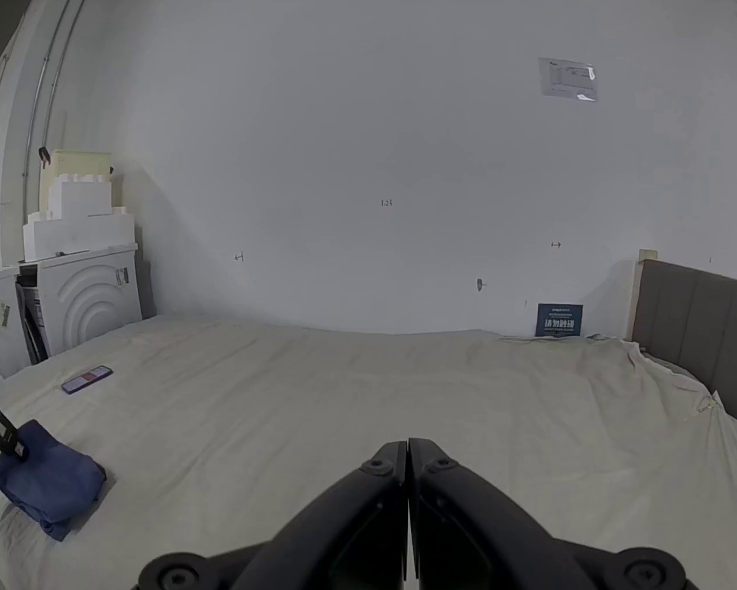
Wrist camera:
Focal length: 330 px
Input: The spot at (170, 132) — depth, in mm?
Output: 1339 millimetres
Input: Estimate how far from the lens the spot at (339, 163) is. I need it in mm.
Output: 1162 millimetres
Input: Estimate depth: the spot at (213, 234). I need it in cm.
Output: 137 centimetres
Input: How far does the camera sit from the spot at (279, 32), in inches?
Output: 44 inches
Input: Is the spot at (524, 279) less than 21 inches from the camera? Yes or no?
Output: No
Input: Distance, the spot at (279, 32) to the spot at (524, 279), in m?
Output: 1.45 metres
